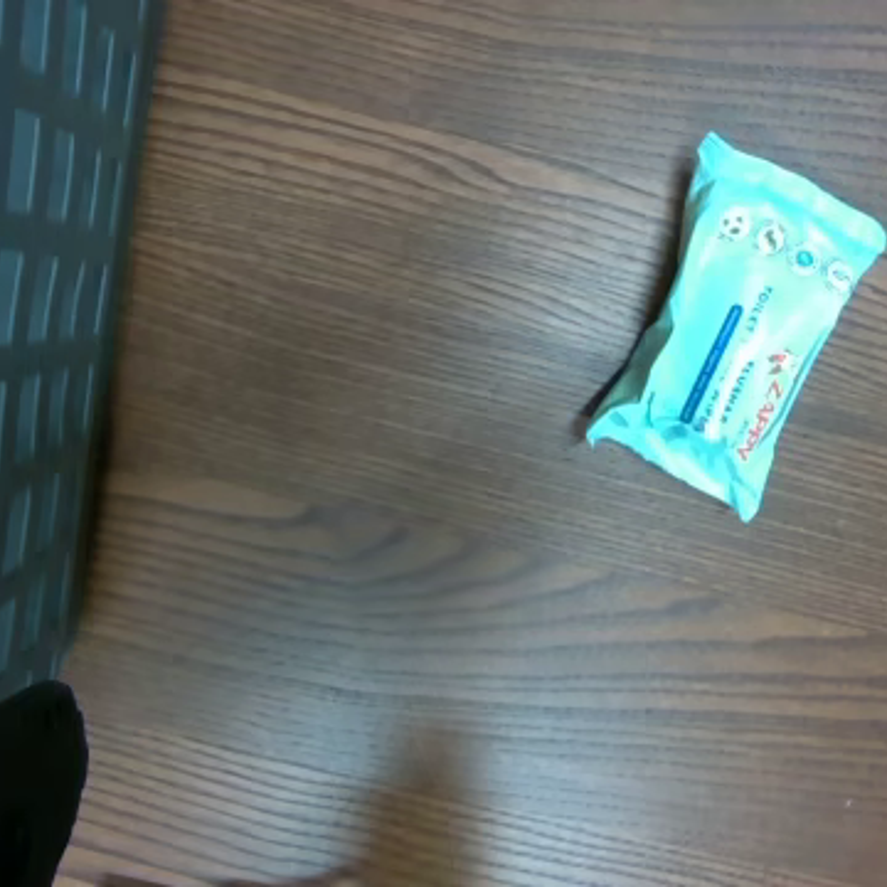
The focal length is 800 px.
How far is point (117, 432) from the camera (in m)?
0.34
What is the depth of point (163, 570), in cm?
35.2
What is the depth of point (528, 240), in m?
0.33
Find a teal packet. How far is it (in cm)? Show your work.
Position in the image: (779, 250)
Edges: (661, 468), (802, 177)
Apparent span = sqrt((802 - 661)^2 + (468 - 177)^2) = 323 px
Actual span: about 12.4 cm
Distance = focal length * actual span / apparent span = 800 * 12.4 / 323 = 30.7 cm
